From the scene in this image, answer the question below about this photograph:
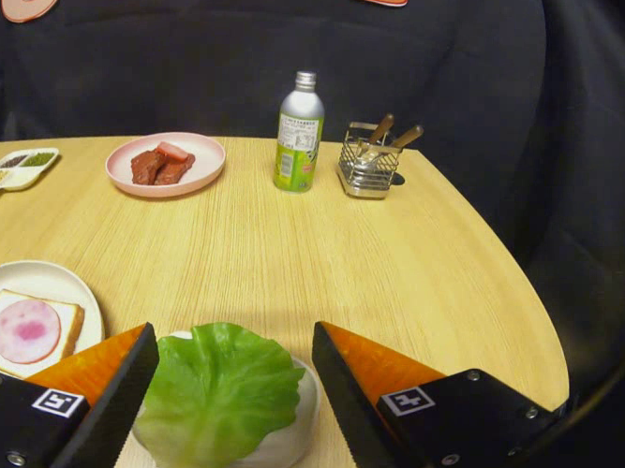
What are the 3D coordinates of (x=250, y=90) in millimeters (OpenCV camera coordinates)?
(-125, -370, 612)

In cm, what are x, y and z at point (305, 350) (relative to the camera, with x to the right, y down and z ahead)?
(-0.1, 12.3, 26.7)

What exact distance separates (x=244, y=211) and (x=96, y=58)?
0.622 metres

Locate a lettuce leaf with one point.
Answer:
[215, 395]

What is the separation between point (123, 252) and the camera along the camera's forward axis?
0.317 meters

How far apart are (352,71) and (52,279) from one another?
0.707 meters

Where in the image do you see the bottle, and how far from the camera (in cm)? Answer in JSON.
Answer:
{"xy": [300, 133], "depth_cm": 39.7}

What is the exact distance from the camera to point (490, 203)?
2.880 ft

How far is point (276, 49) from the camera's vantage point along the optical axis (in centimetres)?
55.0

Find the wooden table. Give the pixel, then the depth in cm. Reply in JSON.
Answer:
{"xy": [379, 269], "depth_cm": 37.0}

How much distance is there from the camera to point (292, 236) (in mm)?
394

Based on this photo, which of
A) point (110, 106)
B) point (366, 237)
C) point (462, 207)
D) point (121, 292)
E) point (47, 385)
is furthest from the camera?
point (110, 106)

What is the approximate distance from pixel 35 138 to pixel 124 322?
0.919 metres

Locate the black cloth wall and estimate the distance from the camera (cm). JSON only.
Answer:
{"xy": [192, 72], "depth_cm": 56.6}

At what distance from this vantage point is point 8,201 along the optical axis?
12.93 inches

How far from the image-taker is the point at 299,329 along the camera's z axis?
0.937 feet

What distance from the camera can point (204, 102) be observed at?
2.037 feet

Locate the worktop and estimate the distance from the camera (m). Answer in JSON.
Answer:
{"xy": [286, 259], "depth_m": 0.357}

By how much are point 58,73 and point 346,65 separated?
761 mm

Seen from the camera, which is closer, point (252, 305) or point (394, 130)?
point (252, 305)

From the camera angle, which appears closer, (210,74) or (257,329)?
(257,329)

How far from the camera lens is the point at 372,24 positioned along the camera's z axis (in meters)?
0.527
